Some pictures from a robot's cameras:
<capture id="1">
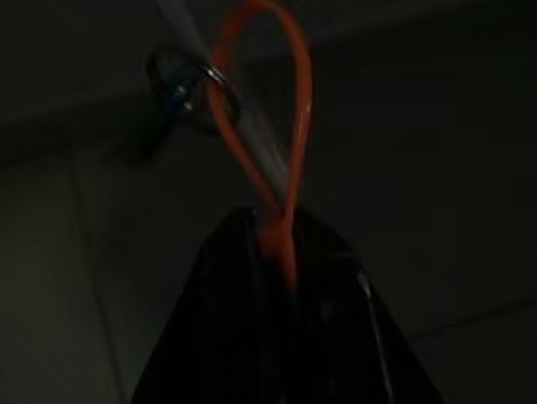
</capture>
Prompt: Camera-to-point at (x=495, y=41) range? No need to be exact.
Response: 79 cm

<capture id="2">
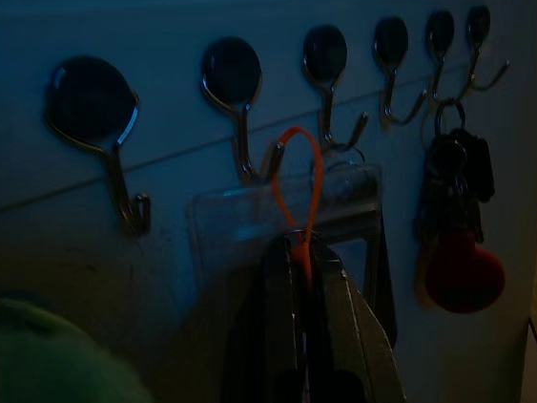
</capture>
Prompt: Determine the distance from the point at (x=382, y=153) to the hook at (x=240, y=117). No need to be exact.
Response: 9 cm

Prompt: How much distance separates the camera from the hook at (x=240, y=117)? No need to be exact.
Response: 12 cm

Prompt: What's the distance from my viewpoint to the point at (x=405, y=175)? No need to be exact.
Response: 20 cm

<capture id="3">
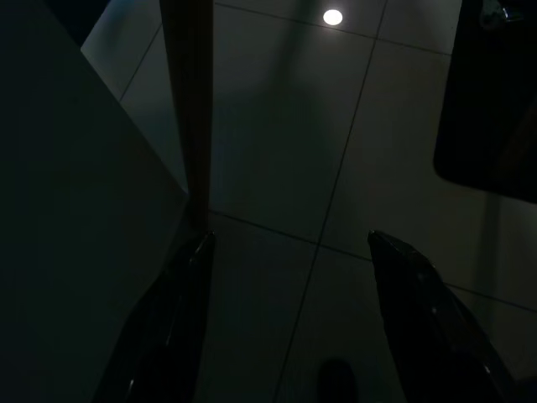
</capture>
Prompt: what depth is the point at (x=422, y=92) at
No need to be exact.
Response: 82 cm

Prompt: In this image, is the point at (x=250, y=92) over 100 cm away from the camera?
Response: No

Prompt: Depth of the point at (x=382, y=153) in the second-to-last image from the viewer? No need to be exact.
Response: 18 cm

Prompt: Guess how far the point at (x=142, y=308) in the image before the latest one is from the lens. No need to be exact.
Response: 11 cm

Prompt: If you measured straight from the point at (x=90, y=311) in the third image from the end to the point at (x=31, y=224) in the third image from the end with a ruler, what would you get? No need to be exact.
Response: 11 cm

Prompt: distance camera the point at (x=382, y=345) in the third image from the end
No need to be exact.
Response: 8 cm

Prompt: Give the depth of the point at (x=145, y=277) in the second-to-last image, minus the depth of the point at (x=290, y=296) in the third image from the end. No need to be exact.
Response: 2 cm

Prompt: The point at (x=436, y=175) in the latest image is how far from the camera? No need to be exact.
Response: 76 cm

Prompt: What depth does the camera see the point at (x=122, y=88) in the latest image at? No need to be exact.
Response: 83 cm

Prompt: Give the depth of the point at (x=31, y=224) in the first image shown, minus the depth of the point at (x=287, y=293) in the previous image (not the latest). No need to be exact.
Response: 65 cm

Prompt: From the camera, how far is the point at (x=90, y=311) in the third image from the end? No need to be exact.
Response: 71 cm

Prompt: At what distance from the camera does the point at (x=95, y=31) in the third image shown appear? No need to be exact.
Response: 89 cm

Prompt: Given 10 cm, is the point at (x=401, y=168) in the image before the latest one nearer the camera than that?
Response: No

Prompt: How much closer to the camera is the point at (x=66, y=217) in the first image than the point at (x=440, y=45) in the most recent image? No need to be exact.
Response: 13 cm

